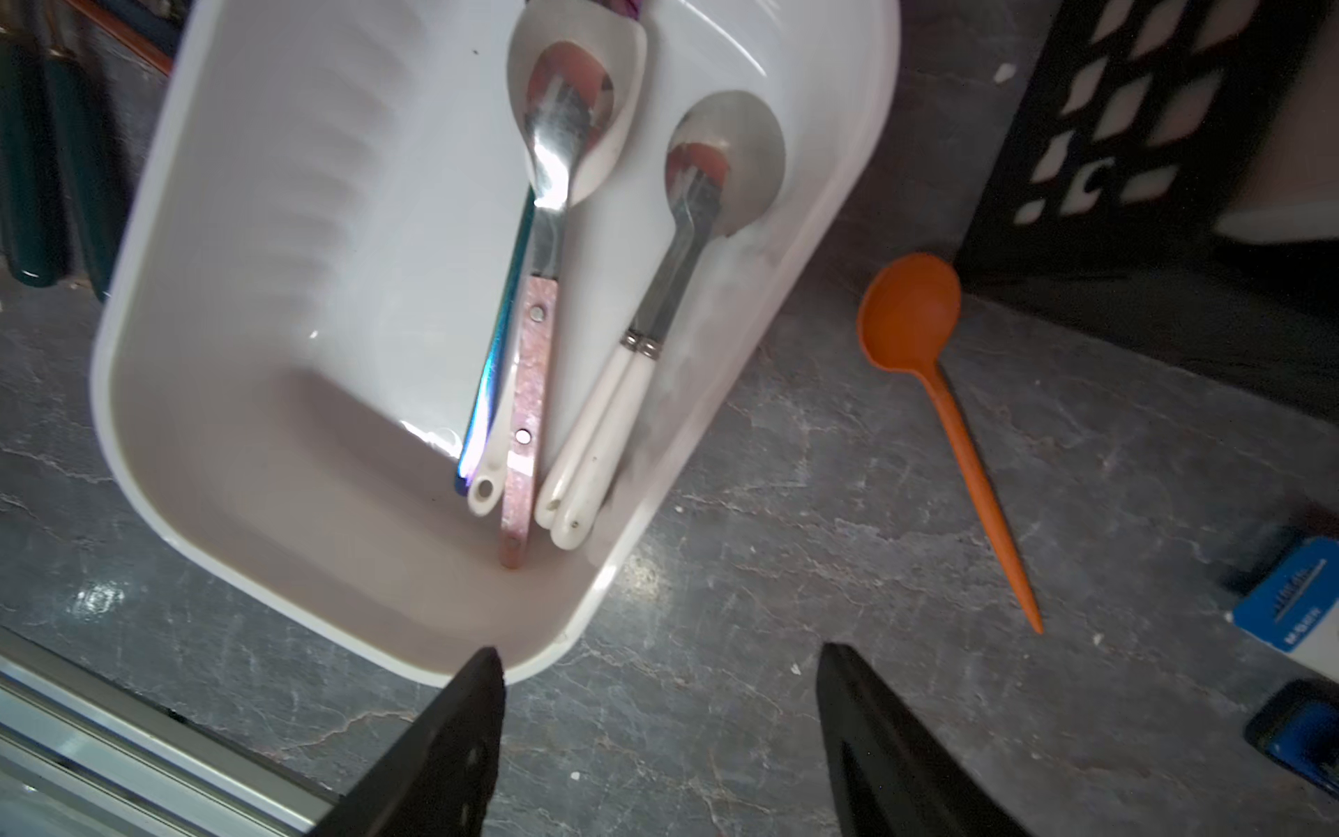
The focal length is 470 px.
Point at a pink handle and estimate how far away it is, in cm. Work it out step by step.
Pixel: (541, 289)
Edges: (510, 567), (540, 277)
Size in the image = sqrt((540 - 510)^2 + (567 - 277)^2) = 292 px
Physical size: about 11.4 cm
Distance from the camera = focal length * physical size / size in the image = 470 * 11.4 / 292 = 18.3 cm
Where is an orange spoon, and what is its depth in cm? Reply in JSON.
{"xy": [913, 298], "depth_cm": 18.0}
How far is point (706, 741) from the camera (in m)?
0.239
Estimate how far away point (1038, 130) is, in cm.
16.6
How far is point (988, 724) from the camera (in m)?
0.233
